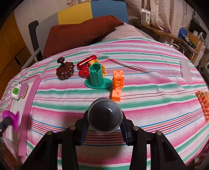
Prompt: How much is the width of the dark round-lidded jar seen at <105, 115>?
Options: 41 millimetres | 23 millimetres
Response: 41 millimetres

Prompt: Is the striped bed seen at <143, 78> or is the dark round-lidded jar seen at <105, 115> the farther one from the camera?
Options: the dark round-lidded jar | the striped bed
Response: the striped bed

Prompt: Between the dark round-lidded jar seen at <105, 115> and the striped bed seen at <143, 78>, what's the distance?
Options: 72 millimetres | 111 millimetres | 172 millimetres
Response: 172 millimetres

